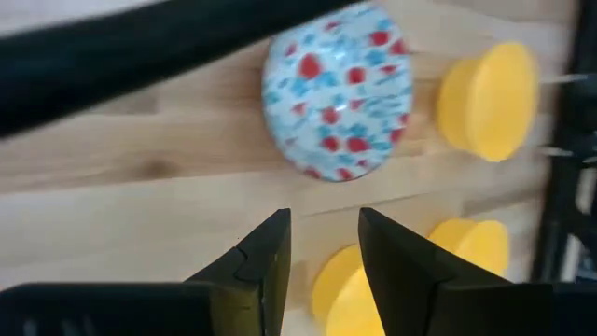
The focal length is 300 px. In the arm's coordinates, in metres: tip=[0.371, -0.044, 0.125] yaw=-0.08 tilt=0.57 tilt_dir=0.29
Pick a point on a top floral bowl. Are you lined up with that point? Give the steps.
Top floral bowl: pixel (337, 93)
Spot straight below the gripper: (221, 172)
Gap right in the picture ≈ 0.093 m
Gap up in the picture ≈ 0.060 m
Picture right, in the arm's axes = (cos(yaw), sin(yaw)) = (cos(-0.08), sin(-0.08)) = (0.997, -0.080)
Picture up, in the arm's axes = (-sin(yaw), cos(yaw)) = (0.080, 0.997)
Move = gap right · picture right + gap up · picture up = 0.093 · (0.997, -0.080) + 0.060 · (0.080, 0.997) = (0.098, 0.052) m
Target = tip + move = (0.371, -0.044) + (0.098, 0.052) = (0.469, 0.008) m
Length of the move = √(0.098² + 0.052²) = 0.111 m
Lined up (within 0.02 m)? 0.111 ≥ 0.02, so no
